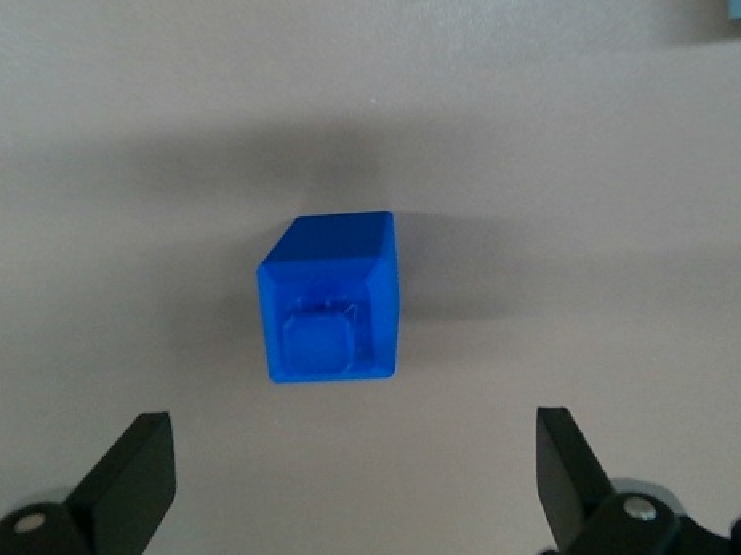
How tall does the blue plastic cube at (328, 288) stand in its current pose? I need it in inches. ~2.9 inches
